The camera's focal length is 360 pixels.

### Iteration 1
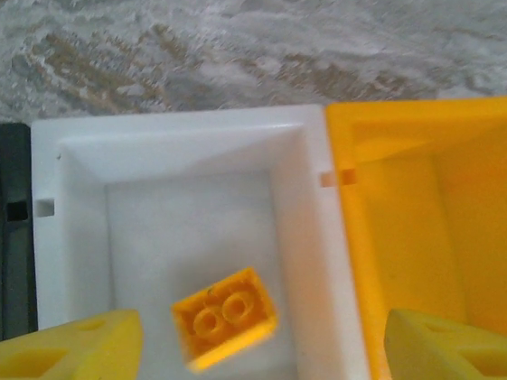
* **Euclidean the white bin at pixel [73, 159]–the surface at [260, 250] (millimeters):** 118

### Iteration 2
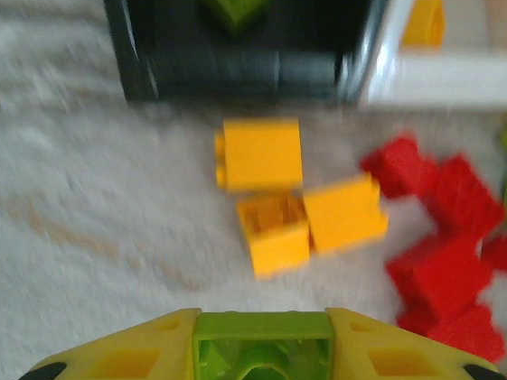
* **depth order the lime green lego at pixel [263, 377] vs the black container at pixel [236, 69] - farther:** black container
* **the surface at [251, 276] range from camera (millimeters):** 201
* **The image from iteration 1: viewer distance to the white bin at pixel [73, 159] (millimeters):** 146
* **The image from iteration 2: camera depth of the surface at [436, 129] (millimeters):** 226

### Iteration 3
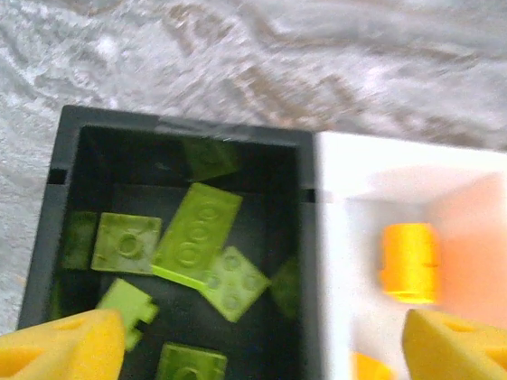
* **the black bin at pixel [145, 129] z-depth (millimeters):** 162
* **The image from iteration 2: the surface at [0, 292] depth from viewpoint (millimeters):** 184
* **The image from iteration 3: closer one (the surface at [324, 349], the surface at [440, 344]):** surface at [440, 344]
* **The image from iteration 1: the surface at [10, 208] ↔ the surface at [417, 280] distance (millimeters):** 227
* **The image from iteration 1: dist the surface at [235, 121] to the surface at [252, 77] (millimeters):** 102
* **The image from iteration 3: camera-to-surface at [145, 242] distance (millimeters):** 198
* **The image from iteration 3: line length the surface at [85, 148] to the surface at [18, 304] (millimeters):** 108
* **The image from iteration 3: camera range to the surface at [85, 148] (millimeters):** 163
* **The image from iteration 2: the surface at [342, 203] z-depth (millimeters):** 180
